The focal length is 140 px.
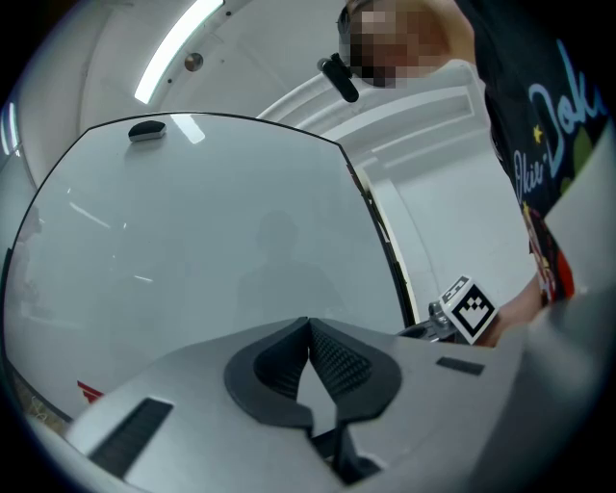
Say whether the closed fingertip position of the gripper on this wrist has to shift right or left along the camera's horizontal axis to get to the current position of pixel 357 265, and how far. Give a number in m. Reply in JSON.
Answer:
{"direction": "right", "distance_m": 0.109}

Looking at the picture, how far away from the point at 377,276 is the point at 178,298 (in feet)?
1.344

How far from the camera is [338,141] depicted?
84.5 cm

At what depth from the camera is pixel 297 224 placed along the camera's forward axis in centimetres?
31.0

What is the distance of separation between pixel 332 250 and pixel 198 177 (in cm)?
34.0

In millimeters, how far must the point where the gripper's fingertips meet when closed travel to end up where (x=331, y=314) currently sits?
172

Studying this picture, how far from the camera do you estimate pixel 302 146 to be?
1.480 ft

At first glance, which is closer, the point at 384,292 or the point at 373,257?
the point at 384,292

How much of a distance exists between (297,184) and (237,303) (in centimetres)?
30.7

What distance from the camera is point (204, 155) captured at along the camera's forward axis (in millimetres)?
282

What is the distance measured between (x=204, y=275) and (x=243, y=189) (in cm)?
19.7

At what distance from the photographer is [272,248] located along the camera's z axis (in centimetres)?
26.6

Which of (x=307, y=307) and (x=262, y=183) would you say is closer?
(x=307, y=307)

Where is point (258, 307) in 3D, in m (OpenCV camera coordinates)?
(-0.079, 0.098, 0.216)

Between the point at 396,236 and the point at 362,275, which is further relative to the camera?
the point at 396,236

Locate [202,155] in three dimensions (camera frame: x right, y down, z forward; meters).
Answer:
(-0.263, -0.228, 0.280)

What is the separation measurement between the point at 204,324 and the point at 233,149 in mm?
411

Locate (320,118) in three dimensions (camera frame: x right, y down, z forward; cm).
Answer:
(7.1, -74.6, 68.4)

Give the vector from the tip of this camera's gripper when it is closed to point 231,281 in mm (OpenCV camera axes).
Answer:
(-131, 3, 105)

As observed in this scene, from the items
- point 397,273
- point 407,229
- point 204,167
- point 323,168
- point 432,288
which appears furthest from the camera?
point 407,229

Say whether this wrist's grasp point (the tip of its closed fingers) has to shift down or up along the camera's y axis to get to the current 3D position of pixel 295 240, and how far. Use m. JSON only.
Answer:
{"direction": "up", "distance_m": 0.066}

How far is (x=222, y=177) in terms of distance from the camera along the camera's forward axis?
280 millimetres

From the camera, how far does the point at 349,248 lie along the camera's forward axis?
1.122 feet

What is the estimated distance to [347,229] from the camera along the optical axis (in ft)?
1.200

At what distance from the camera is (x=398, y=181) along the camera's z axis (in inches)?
27.80

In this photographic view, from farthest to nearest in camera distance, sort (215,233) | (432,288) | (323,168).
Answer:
(432,288) > (323,168) > (215,233)

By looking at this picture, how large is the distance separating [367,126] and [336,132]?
213 mm
